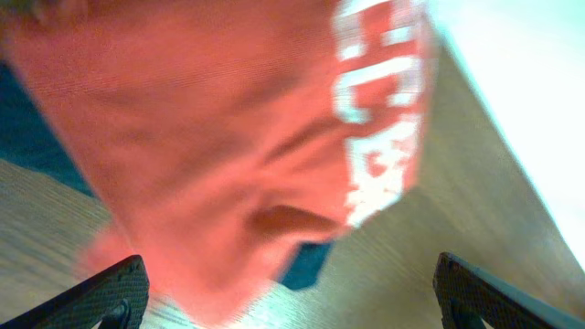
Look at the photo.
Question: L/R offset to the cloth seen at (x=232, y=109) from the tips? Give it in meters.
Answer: 0.027 meters left.

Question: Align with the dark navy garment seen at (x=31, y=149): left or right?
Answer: Left.

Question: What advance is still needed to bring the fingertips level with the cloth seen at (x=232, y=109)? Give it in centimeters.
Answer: 6.3 centimeters.

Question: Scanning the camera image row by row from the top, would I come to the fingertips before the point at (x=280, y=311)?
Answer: Yes.

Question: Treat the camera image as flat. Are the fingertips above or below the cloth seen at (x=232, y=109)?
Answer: Below.

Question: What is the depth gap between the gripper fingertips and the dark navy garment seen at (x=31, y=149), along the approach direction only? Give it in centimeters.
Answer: 9.6 centimeters.

